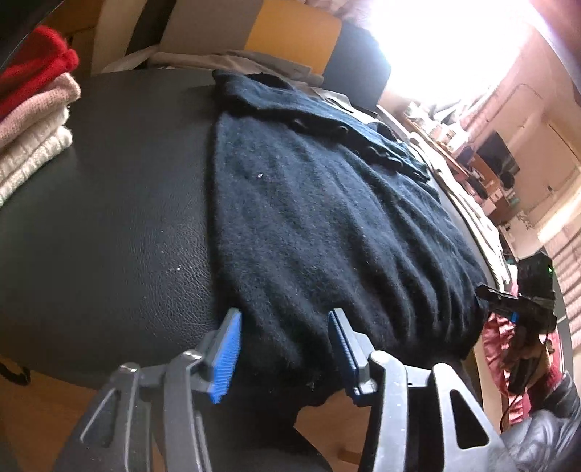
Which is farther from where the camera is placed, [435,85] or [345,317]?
[435,85]

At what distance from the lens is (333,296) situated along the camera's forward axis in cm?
14.1

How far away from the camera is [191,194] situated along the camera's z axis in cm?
16.0

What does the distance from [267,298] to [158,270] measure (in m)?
0.069

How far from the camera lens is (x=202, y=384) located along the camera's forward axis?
63 millimetres

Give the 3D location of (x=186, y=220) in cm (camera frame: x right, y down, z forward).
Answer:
(-7.1, -2.0, 14.6)

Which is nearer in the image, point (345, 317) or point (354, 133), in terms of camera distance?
point (345, 317)

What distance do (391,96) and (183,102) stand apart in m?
1.461

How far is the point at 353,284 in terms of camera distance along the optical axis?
0.155 m

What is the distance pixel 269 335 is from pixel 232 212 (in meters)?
0.090

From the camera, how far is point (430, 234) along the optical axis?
0.247 metres

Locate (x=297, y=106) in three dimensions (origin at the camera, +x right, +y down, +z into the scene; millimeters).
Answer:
(14, -204, 272)

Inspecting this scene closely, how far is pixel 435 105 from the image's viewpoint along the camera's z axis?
1.125 meters

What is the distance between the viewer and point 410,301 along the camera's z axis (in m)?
0.169

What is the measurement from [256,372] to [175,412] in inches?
2.71

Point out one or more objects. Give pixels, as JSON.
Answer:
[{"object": "blown-out white window", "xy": [446, 47]}]

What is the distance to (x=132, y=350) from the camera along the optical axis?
8.9 centimetres

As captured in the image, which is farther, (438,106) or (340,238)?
(438,106)
